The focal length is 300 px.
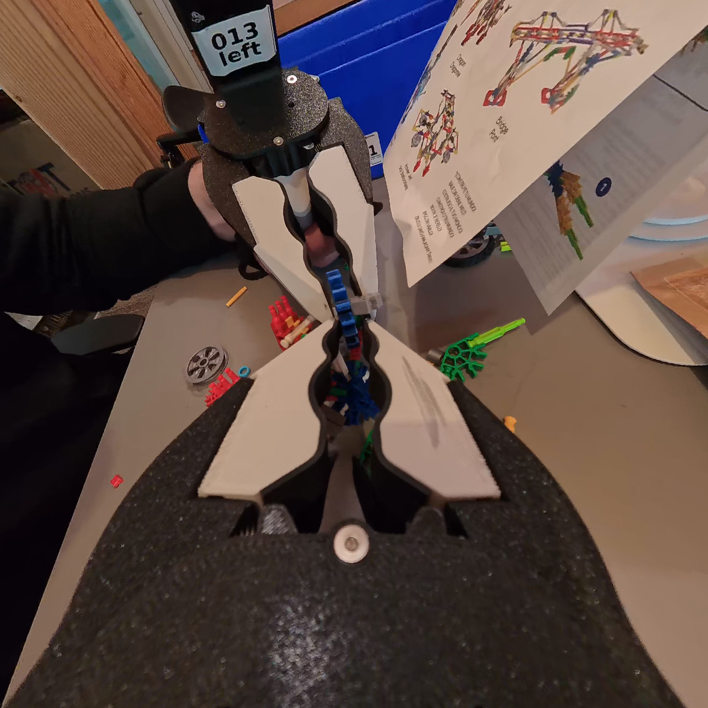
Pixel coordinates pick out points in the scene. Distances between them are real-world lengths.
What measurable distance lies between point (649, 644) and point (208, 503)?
0.17 m

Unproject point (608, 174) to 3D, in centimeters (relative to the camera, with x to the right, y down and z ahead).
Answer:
(10.4, -7.3, 12.1)

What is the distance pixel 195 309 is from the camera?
30.1 centimetres

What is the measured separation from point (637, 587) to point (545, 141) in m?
0.17

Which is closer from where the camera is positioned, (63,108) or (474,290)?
(474,290)

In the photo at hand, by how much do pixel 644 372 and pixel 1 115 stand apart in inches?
132.99

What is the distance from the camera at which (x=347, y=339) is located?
0.14 meters

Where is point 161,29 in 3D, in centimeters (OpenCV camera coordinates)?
(-204.4, -345.1, 315.8)

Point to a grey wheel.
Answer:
[205,364]

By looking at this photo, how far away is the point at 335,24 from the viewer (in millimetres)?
363

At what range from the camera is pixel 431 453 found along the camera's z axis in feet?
0.24

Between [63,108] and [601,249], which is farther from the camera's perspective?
[63,108]

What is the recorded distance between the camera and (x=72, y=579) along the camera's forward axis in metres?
0.19

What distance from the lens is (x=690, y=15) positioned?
6.5cm

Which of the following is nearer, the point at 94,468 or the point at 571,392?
the point at 571,392

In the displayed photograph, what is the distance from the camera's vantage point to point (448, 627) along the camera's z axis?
4.2 centimetres

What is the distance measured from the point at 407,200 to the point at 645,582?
190mm

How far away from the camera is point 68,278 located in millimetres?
311
